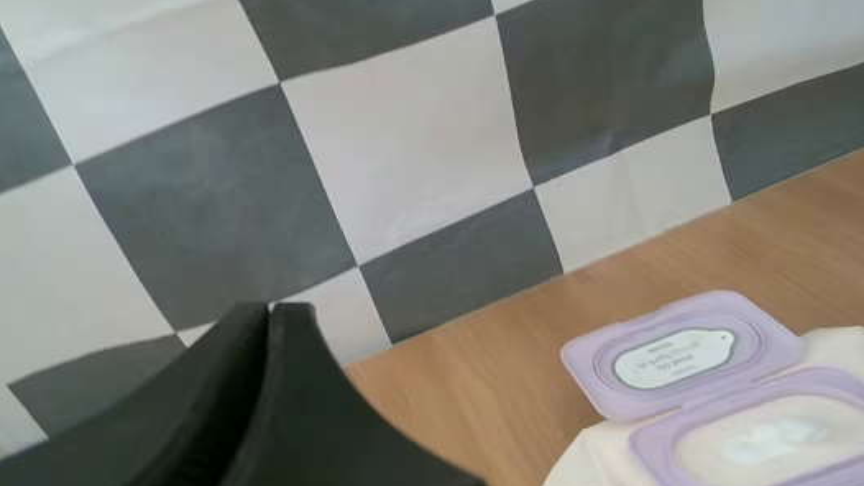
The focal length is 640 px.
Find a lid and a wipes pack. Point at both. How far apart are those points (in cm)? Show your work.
Lid: at (698, 348), depth ≈ 33.6 cm
Wipes pack: at (718, 485), depth ≈ 26.2 cm
Offset in the image plane ≈ 5.1 cm
Depth offset = 33.6 − 26.2 = 7.4 cm
Total distance = √(offset in the image plane² + depth offset²) = √(5.1² + 7.4²) = 9.0 cm
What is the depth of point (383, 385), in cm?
48.5
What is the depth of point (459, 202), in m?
0.499
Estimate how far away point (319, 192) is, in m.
0.478
